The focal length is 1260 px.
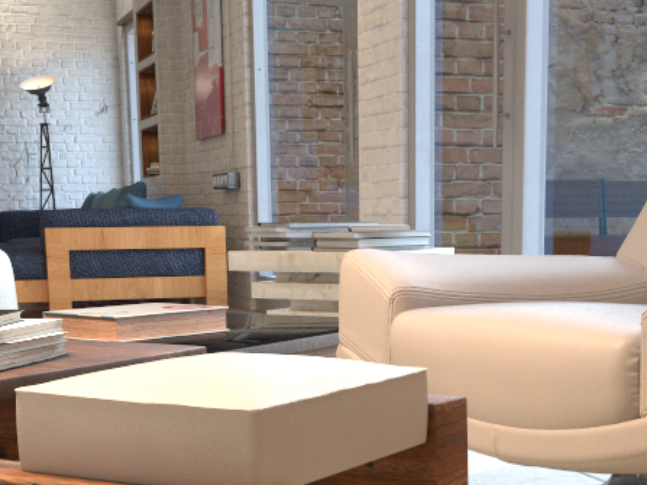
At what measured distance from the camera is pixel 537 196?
4.60 m

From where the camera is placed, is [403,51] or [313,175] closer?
[403,51]

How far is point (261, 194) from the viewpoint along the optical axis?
26.2ft

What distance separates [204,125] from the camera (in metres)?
8.94

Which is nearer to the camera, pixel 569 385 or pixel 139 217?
pixel 569 385

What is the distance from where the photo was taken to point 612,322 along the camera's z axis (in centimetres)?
200

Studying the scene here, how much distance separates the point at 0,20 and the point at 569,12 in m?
8.51

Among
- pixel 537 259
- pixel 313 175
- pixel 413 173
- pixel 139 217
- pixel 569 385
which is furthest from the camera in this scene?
pixel 139 217

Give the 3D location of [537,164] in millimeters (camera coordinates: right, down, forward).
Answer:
(764, -271, 4601)

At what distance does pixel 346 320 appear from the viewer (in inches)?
99.0

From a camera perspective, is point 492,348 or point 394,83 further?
point 394,83

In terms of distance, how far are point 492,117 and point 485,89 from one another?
38 centimetres

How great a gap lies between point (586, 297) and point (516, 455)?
627mm

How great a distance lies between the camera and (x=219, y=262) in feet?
25.6

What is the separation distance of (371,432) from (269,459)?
0.22m

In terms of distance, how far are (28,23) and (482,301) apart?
10.2m

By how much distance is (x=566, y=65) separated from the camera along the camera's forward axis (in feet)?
14.5

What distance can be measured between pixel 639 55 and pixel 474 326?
2068 mm

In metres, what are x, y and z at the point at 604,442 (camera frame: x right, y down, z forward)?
(0.44, 0.31, 1.93)

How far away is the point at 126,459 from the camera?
4.63ft

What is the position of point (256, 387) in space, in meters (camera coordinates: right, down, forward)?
(-0.07, 0.16, 1.41)

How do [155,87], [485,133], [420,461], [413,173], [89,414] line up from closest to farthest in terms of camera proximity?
1. [89,414]
2. [420,461]
3. [485,133]
4. [413,173]
5. [155,87]

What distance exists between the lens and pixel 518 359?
2.07 metres
